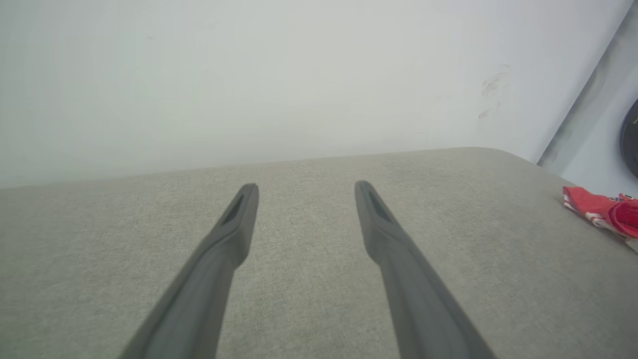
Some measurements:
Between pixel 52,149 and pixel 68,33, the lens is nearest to pixel 68,33.
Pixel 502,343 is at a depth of eighteen centimetres.
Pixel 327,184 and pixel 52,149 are forty-nine centimetres apart.
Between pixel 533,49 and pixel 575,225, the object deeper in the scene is pixel 533,49.
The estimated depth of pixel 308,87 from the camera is fifty-two centimetres.
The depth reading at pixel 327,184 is thirty-four centimetres.
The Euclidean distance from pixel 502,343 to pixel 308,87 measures forty-eight centimetres.
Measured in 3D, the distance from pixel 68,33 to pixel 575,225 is seventy-eight centimetres.
